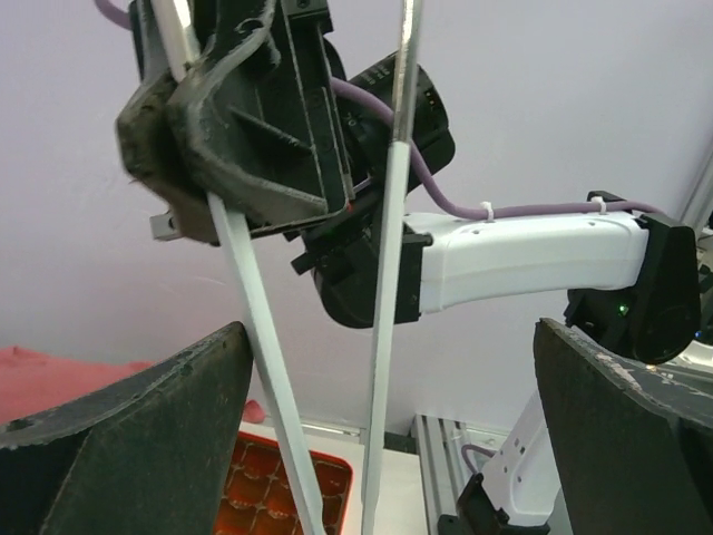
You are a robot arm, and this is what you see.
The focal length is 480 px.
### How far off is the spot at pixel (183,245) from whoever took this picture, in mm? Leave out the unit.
716

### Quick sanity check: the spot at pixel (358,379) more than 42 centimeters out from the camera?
yes

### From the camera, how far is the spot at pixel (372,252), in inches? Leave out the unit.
11

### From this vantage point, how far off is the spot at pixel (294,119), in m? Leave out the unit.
0.18

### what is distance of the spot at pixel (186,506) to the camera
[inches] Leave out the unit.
4

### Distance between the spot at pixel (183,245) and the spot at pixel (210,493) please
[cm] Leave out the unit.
64

